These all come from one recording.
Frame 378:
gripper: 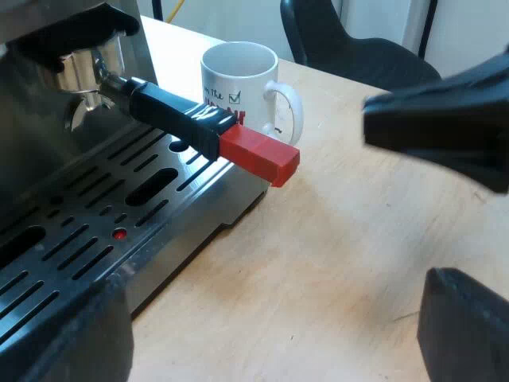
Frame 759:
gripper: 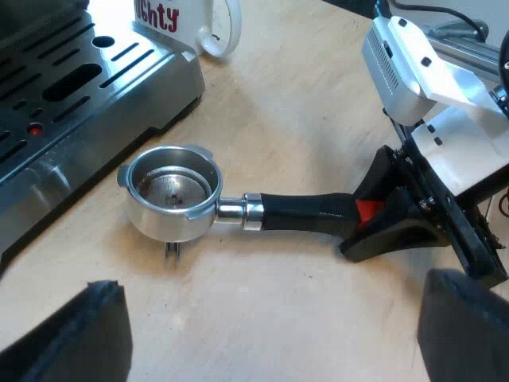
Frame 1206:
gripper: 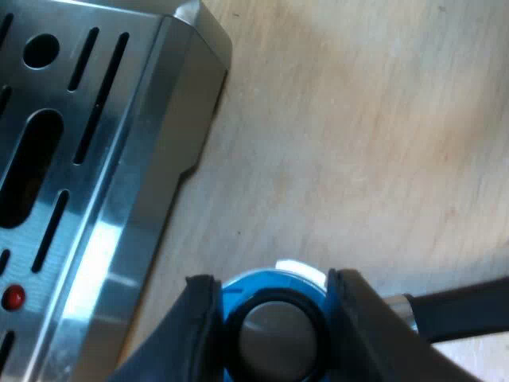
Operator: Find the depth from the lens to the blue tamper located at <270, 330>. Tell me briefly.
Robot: 109mm from the camera.
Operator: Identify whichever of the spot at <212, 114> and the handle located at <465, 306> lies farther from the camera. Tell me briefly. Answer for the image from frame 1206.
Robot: Probably the spot at <212, 114>.
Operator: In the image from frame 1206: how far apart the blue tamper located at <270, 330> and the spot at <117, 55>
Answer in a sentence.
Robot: I get 167mm.
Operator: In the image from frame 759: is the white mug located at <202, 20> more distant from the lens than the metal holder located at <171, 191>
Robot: yes
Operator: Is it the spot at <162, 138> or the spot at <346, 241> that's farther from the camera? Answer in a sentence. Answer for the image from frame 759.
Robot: The spot at <162, 138> is the more distant one.
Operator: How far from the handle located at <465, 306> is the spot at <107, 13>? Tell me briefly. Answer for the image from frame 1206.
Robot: ~209mm
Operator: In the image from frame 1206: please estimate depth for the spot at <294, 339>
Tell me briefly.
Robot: About 108mm from the camera.
